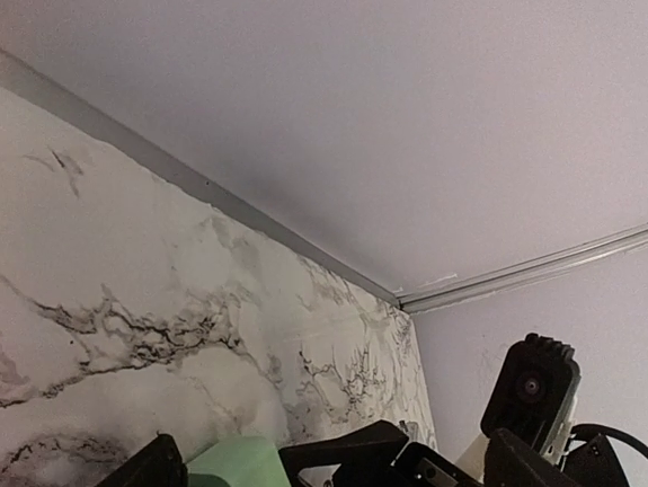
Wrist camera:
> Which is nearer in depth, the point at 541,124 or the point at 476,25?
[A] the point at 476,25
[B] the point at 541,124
[A] the point at 476,25
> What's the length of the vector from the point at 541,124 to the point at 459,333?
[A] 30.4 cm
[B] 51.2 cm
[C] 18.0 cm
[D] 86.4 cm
[B] 51.2 cm
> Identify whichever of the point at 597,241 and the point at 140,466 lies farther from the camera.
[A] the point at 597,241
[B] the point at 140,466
[A] the point at 597,241
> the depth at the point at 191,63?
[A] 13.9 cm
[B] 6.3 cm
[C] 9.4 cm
[A] 13.9 cm
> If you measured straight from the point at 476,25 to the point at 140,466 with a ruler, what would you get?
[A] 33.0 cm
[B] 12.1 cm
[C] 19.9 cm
[C] 19.9 cm
